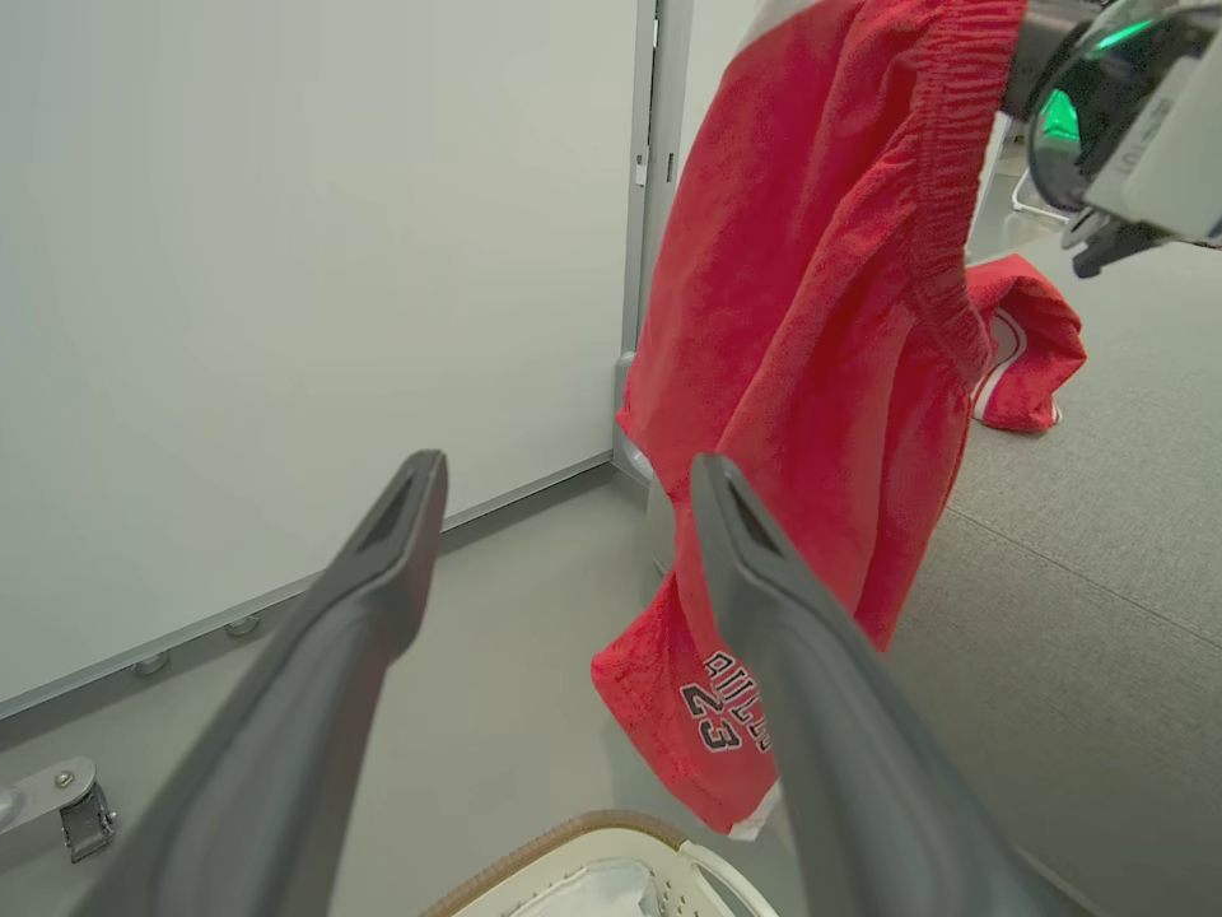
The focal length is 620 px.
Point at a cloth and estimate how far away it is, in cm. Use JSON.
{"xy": [1039, 354], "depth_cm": 46.3}
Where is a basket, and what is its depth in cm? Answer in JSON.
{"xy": [603, 836], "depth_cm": 42.6}
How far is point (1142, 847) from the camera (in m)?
0.362
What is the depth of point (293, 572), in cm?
71.0
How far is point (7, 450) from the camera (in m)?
0.493
